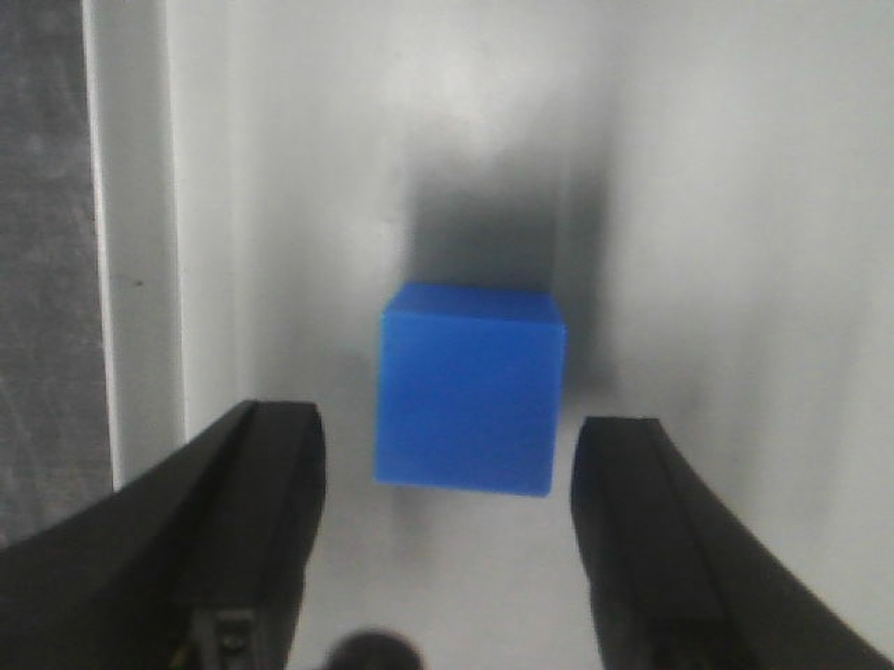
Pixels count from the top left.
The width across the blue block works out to 0.035 m.
